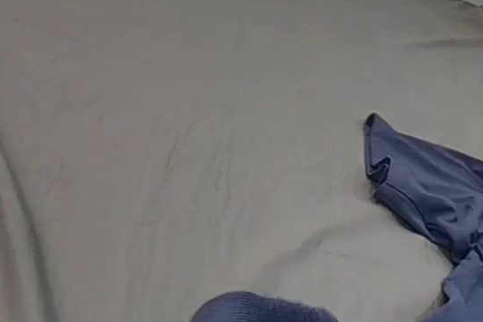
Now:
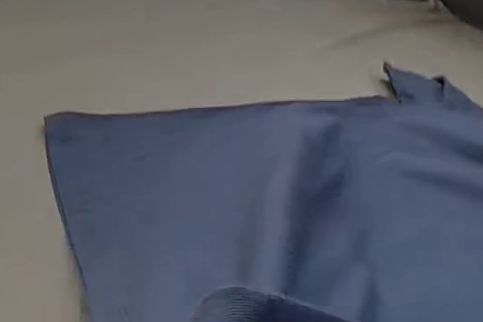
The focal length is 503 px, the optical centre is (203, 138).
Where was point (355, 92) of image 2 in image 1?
[435, 94]
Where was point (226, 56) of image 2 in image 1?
[324, 26]
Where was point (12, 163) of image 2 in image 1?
[106, 69]
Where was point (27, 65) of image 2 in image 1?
out of view
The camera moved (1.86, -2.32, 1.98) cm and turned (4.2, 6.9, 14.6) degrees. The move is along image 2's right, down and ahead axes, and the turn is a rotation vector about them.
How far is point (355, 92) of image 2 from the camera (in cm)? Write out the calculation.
Same point in image 1: (435, 94)
Lens distortion: too large to triangulate
Estimated depth ≈ 71.5 cm
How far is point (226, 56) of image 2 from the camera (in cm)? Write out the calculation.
Same point in image 1: (324, 26)
Lens distortion: small
Corrected for the turn = (324, 26) rotated by (-4.2, -6.9, -14.6) degrees = (234, 47)
Disparity in y = 47 - 56 = -9 px, too small to triangulate
Estimated depth ≈ 78.3 cm
